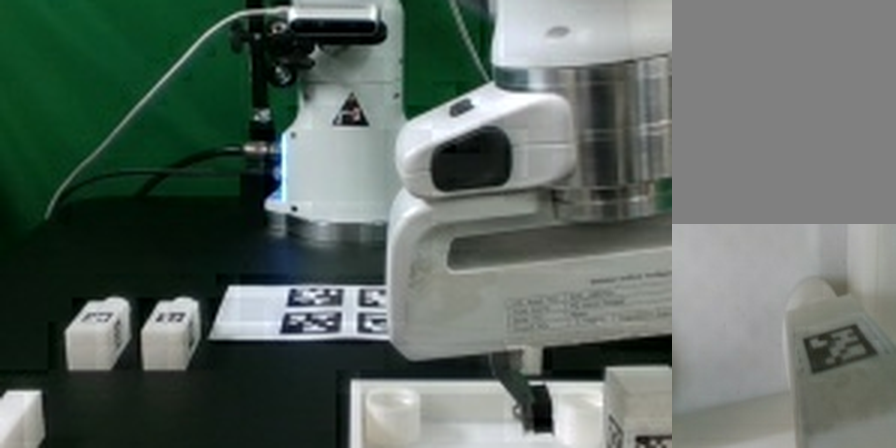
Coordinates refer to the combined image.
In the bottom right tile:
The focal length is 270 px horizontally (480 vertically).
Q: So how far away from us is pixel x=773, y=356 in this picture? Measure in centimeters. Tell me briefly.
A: Around 14.8 centimetres.
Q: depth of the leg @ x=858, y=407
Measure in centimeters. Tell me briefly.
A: Somewhere near 6.8 centimetres.
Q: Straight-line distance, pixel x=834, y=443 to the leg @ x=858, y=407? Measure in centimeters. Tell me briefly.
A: I'd say 0.9 centimetres.
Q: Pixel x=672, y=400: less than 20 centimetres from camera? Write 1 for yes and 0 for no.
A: 1
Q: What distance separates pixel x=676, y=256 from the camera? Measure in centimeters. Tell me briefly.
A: It's about 13.6 centimetres away.
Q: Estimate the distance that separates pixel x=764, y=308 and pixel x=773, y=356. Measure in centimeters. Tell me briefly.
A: 1.6 centimetres
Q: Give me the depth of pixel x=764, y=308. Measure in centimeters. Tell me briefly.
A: Close to 14.4 centimetres.
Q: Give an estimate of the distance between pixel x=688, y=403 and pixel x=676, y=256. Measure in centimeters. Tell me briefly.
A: Somewhere around 4.4 centimetres.
